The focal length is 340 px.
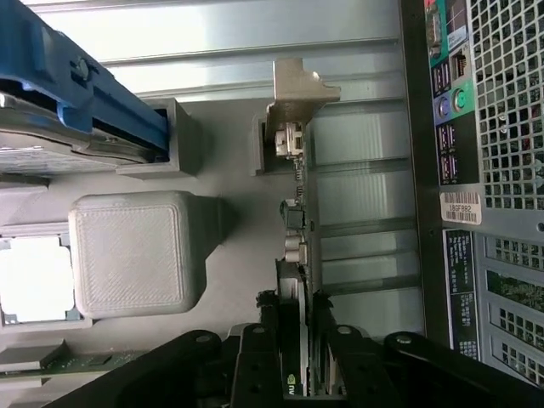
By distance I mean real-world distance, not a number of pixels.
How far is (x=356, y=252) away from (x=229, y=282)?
0.284ft

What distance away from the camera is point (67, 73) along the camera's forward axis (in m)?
0.080

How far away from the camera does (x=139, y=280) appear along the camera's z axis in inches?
2.94

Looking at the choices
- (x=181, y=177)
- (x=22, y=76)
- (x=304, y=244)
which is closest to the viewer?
(x=22, y=76)

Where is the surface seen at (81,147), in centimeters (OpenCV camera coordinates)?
(-6.5, -2.1, 11.3)

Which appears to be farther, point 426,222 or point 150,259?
point 426,222

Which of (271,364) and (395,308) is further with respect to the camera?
(395,308)

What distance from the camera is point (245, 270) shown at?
0.711ft

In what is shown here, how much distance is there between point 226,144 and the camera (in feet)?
0.701

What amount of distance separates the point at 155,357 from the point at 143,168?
0.110 m

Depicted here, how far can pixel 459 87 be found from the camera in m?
0.178

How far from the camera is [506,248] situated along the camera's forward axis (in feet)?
0.601

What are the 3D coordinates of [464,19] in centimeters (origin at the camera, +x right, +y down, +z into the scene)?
(9.8, -9.6, 16.8)

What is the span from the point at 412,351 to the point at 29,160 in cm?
15.8

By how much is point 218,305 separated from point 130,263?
5.95 inches

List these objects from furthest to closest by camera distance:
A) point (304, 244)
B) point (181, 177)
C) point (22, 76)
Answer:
point (181, 177)
point (304, 244)
point (22, 76)

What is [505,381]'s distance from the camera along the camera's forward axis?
0.261 ft

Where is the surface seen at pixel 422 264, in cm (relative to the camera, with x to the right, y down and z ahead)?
(9.6, 3.6, 21.0)

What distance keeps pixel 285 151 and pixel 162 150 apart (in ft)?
0.206

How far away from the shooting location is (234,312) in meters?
0.217

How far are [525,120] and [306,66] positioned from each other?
0.421 feet

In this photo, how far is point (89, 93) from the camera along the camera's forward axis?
0.301 ft
